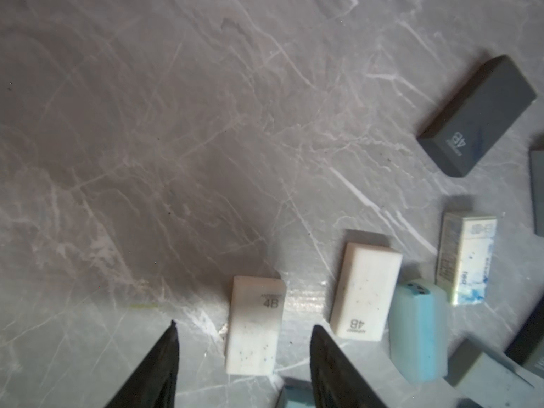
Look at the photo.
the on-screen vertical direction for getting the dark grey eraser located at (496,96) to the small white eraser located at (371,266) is down
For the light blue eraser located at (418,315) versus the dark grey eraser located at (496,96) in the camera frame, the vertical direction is down.
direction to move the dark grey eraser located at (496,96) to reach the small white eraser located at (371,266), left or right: left
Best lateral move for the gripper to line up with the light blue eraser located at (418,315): right.
